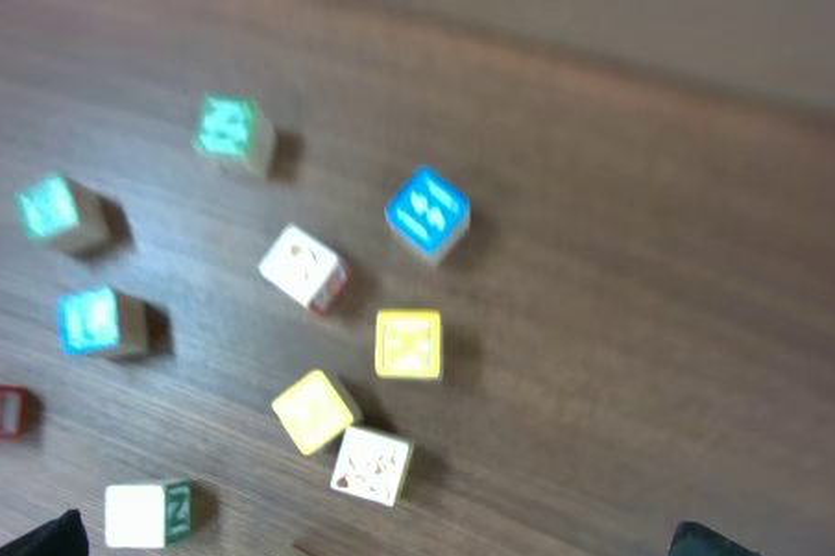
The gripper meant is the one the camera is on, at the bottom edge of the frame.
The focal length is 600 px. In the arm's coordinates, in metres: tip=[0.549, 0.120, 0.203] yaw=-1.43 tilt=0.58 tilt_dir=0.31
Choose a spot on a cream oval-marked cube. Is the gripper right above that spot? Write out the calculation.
Cream oval-marked cube: pixel (372, 464)
Going straight down, the gripper lands at: (426, 460)
Gap right in the image ≈ -0.024 m
Gap up in the image ≈ -0.001 m
Image right, in the arm's axes = (cos(yaw), sin(yaw)) = (cos(-1.43), sin(-1.43)) = (0.140, -0.990)
Image up, in the arm's axes = (-sin(yaw), cos(yaw)) = (0.990, 0.140)
Move = gap right × image right + gap up × image up = -0.024 × (0.140, -0.990) + (-0.001) × (0.990, 0.140) = (-0.004, 0.024) m
New position = tip + move = (0.549, 0.120) + (-0.004, 0.024) = (0.545, 0.144) m
Length of the move = √((-0.004)² + 0.024²) = 0.024 m
Lined up (within 0.02 m)? 0.024 ≥ 0.02, so no
